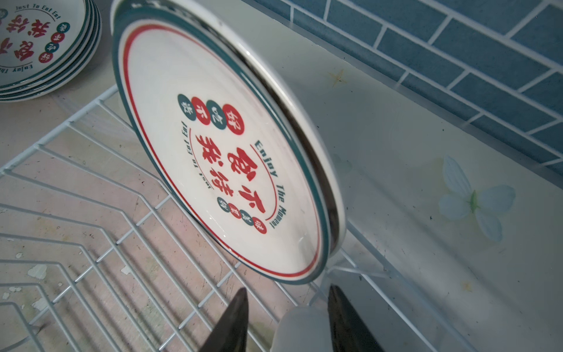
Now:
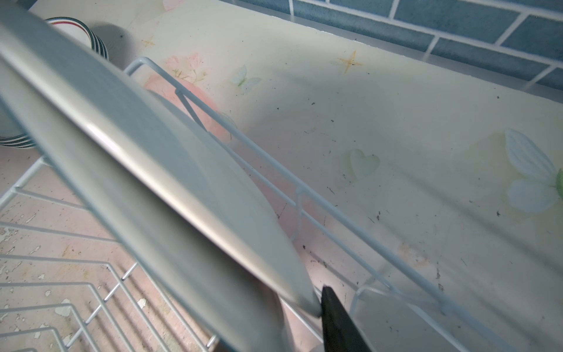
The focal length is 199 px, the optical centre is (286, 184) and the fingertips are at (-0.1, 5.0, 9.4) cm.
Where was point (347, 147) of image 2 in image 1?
[328, 150]
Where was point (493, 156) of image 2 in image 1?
[433, 174]
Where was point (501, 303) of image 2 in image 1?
[424, 282]
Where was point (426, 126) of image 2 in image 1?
[390, 143]
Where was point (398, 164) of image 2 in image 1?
[366, 170]
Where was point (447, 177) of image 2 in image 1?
[400, 185]
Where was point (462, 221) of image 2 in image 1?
[406, 221]
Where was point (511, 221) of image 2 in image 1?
[439, 224]
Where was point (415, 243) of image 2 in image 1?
[370, 234]
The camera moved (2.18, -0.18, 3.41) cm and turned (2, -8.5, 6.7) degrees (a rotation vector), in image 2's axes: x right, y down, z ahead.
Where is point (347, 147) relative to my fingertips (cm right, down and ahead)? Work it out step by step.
In image 1: (328, 150)
Lens distortion: small
Corrected for the turn = (328, 150) rotated by (-2, 8.5, -6.7) degrees = (356, 149)
Parallax in x = 356 - 347 = 9 px, too small to triangulate
Depth by eye ≈ 23.8 cm
Right of the camera ≈ 7.3 cm
Down from the camera ≈ -4.1 cm
From the fingertips = (right, down, depth) - fingertips = (7.3, -4.1, 23.8) - (-0.1, 5.0, 9.4) = (7.4, -9.1, 14.4) cm
Would the fingertips close on that exact spot? no
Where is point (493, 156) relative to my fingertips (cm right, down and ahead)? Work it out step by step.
In image 1: (433, 174)
Lens distortion: small
Corrected for the turn = (433, 174) rotated by (-2, 8.5, -6.7) degrees = (482, 159)
Parallax in x = 482 - 493 = -11 px
Pixels from centre = 482 - 286 = 196 px
Depth = (focal length × move right - pixels from centre × move ahead) / parallax = (199 × 2.18 - 196 × 3.41) / (-11) = (433.82 - 668.36) / (-11) = -234.54 / (-11) = 21.3 cm
Right of the camera ≈ 22.3 cm
Down from the camera ≈ -2.9 cm
From the fingertips = (right, down, depth) - fingertips = (22.3, -2.9, 21.3) - (-0.1, 5.0, 9.4) = (22.4, -7.9, 11.9) cm
Would the fingertips close on that exact spot? no
